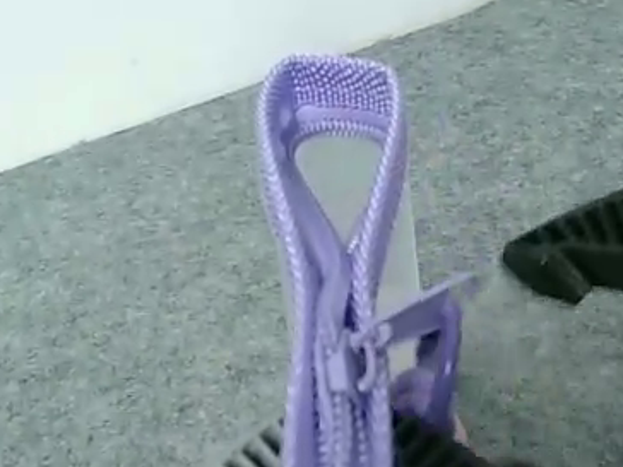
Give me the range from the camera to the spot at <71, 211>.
around 47 centimetres
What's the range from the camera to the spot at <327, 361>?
around 12 centimetres
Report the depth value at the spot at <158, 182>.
around 48 centimetres
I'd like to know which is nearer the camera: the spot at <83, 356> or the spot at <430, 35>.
the spot at <83, 356>
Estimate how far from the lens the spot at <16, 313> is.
around 42 centimetres
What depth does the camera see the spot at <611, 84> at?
around 48 centimetres
